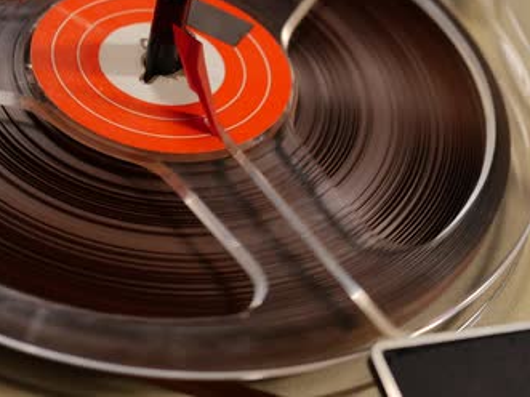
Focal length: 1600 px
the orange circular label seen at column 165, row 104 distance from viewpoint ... 318 millimeters.
